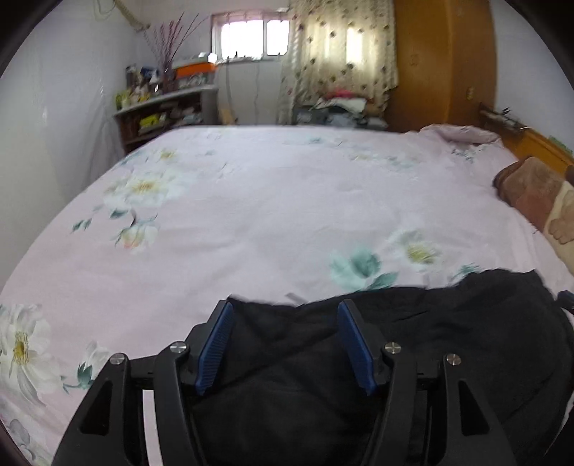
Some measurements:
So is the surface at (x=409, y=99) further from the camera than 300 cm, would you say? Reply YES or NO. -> NO
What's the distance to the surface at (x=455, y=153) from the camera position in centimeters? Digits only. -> 75.2
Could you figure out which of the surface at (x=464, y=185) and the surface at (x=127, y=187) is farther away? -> surface at (x=464, y=185)
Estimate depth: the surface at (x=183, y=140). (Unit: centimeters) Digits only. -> 65.6
